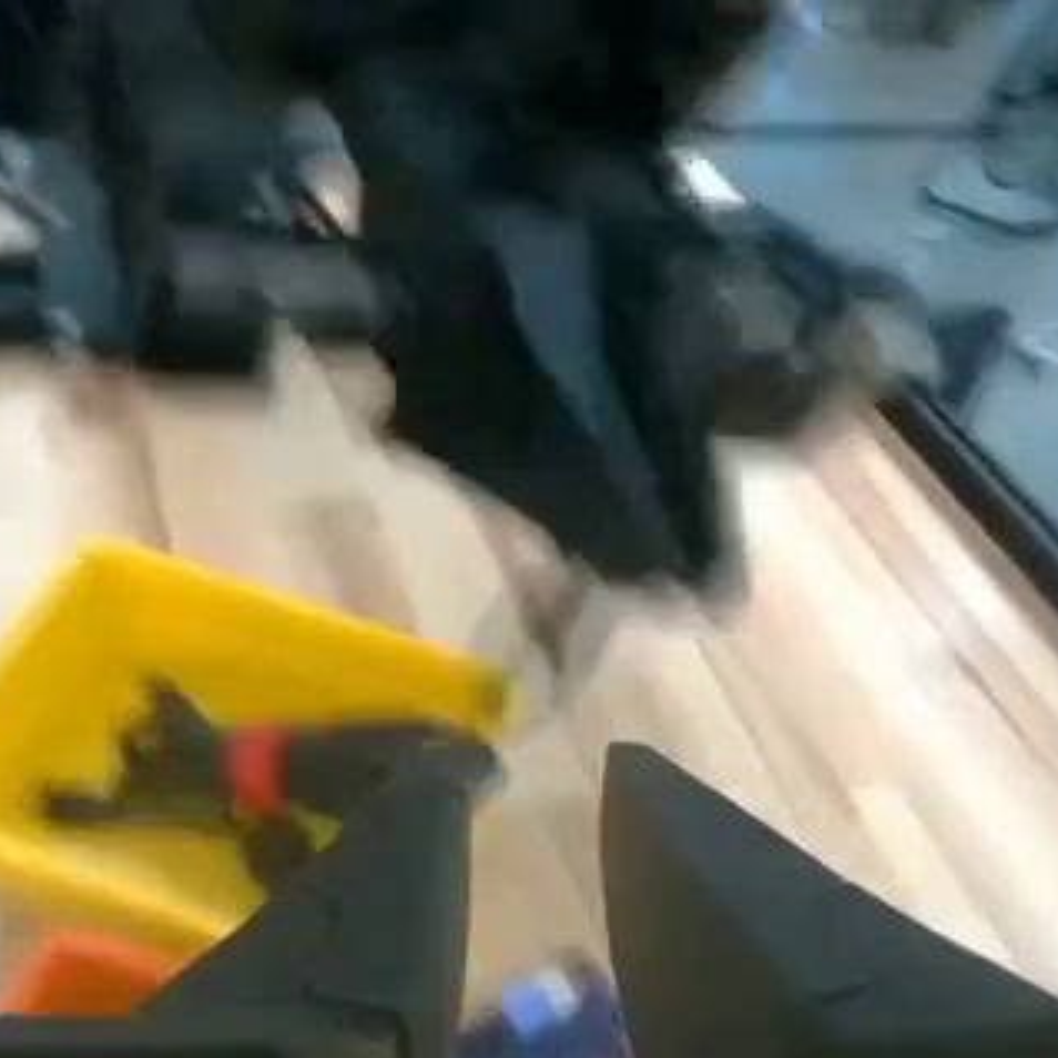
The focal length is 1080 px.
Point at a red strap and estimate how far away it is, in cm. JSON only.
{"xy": [254, 743], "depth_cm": 33.4}
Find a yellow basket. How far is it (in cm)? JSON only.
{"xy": [141, 617], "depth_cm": 36.5}
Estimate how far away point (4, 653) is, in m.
0.32
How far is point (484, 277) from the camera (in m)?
0.20
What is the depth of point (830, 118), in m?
3.17
